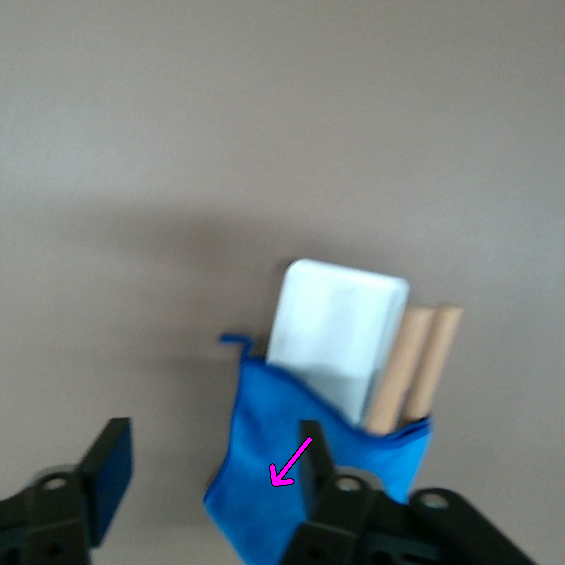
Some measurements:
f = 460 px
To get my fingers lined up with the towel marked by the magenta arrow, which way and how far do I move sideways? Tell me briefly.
Probably 1.3 inches to the right.

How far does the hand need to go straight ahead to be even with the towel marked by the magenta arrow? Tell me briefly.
6.5 inches or so.

